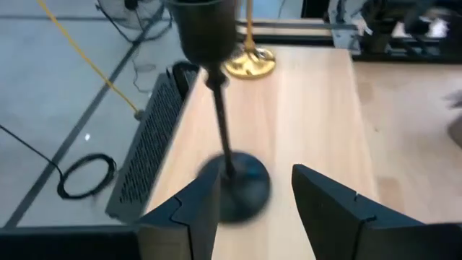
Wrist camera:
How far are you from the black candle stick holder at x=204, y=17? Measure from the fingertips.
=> About 6.8cm from the black candle stick holder at x=204, y=17.
